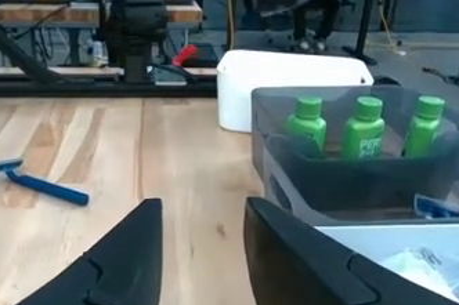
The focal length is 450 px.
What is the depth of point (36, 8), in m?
1.637
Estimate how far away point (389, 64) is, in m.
4.147
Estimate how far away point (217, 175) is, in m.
0.494
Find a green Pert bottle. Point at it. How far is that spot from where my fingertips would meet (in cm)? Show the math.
Where the fingertips would meet: at (213, 223), depth ≈ 10.9 cm
Green Pert bottle: at (304, 123), depth ≈ 41.6 cm
Ahead = object depth - fingertip depth = 41.6 - 10.9 = 30.7 cm
Right of the fingertips ≈ 11.4 cm
Down from the fingertips ≈ -4.0 cm
Straight-line distance = √(ahead² + right² + down²) = √(30.7² + 11.4² + (-4.0)²) = 33.0 cm
